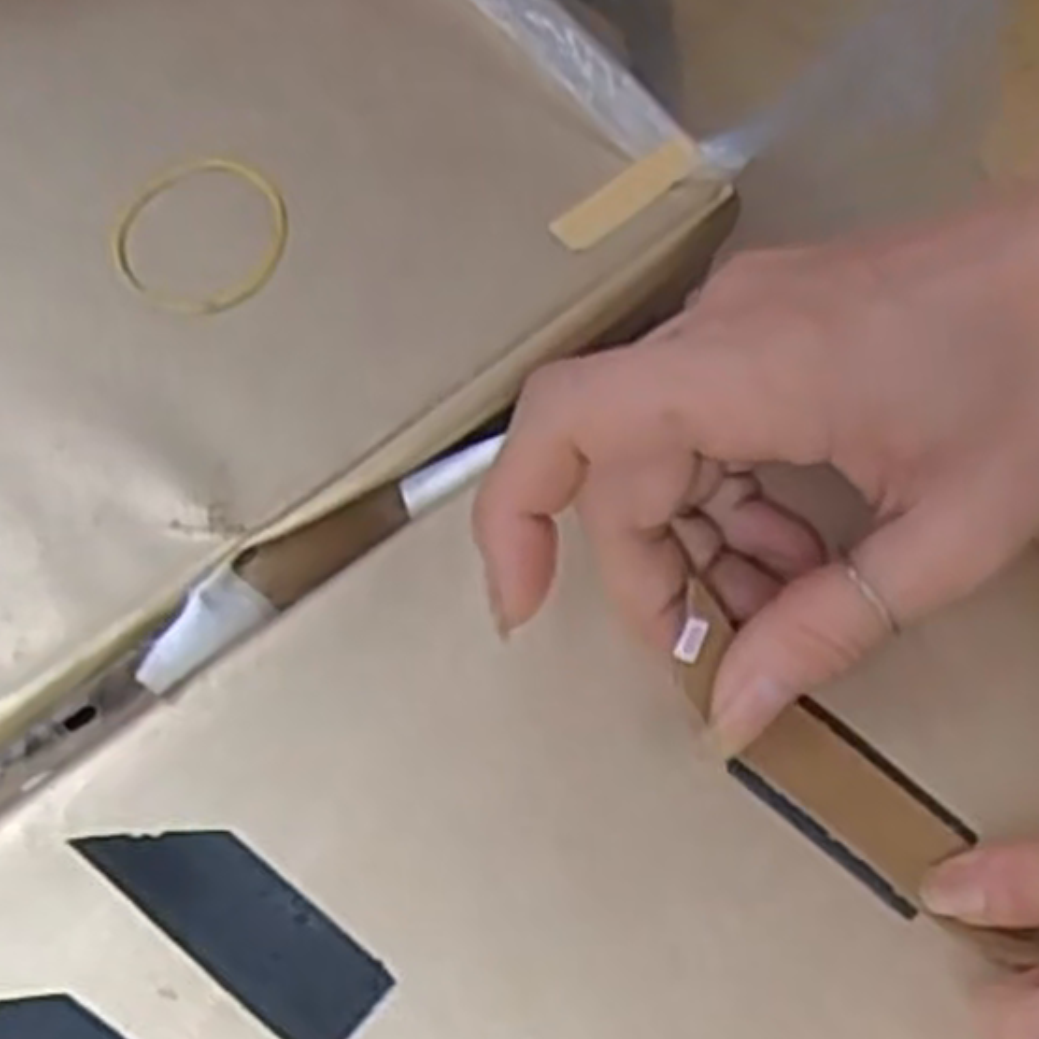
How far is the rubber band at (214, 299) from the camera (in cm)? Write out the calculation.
Endpoints: (111, 235), (290, 235)
Real size ≈ 4.1 cm
Size in the image = 290 − 111 = 179 px
Focal length ≈ 1420 px
Distance from the camera = focal length × real size ÷ size in the image = 1420 × 4.1 ÷ 179 = 32.5 cm
